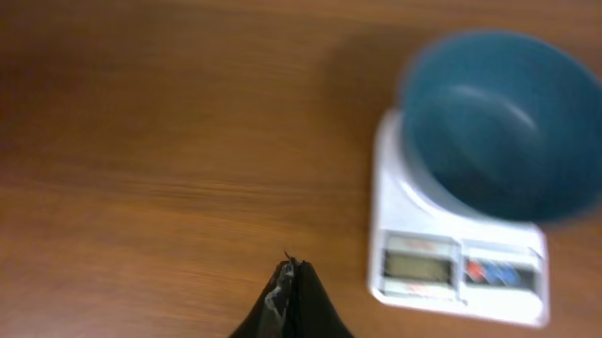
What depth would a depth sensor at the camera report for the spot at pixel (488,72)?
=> ~0.286 m
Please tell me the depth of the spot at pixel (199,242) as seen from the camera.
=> ~0.301 m
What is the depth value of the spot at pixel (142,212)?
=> ~0.312 m
